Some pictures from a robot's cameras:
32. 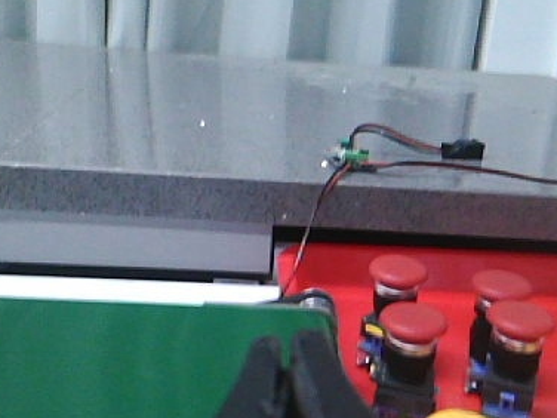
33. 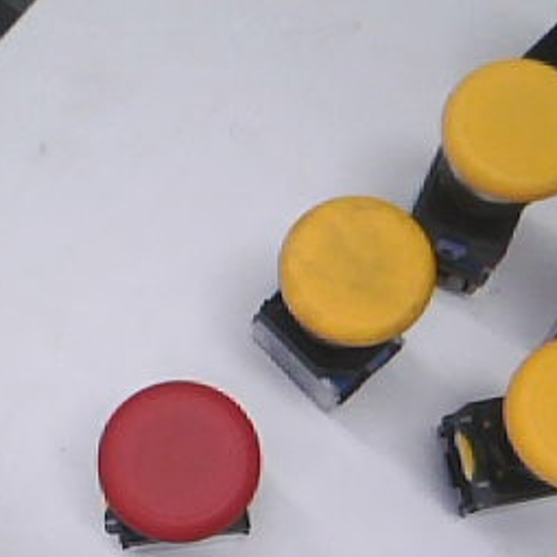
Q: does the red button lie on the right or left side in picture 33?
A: left
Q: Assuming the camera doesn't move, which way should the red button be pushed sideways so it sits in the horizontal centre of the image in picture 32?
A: left
